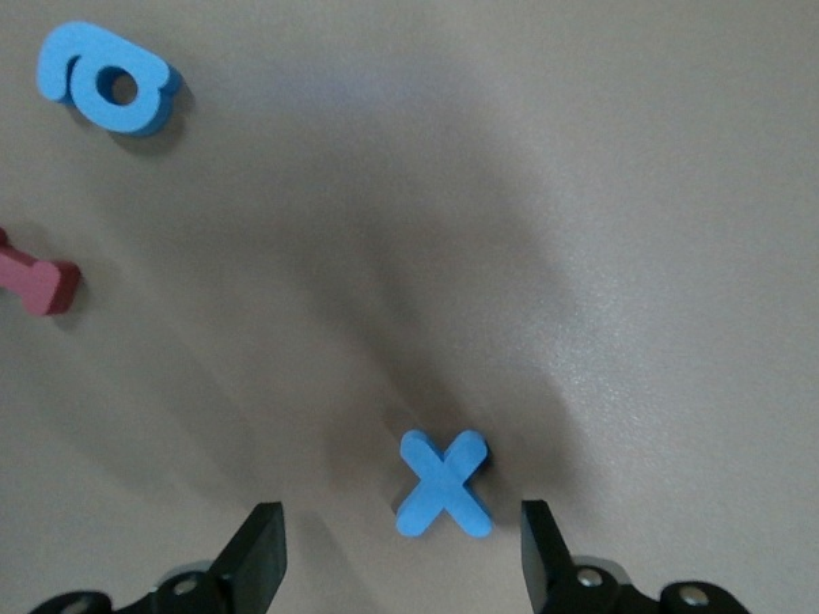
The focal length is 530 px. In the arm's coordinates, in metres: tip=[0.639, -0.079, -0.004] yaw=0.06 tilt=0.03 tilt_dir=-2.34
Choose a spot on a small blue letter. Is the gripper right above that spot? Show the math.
Small blue letter: at (83, 57)
Going straight down, the gripper lands at: (403, 519)
Offset right in the picture ≈ -0.082 m
Offset up in the picture ≈ 0.136 m
Picture right, in the arm's axes = (cos(yaw), sin(yaw)) = (cos(0.06), sin(0.06)) = (0.998, 0.060)
Picture up, in the arm's axes = (-sin(yaw), cos(yaw)) = (-0.060, 0.998)
Move = offset right × picture right + offset up × picture up = -0.082 × (0.998, 0.060) + 0.136 × (-0.060, 0.998) = (-0.090, 0.131) m
New position = tip + move = (0.639, -0.079) + (-0.090, 0.131) = (0.549, 0.052) m
Length of the move = √((-0.090)² + 0.131²) = 0.159 m
Lined up (within 0.02 m)? 0.159 ≥ 0.02, so no
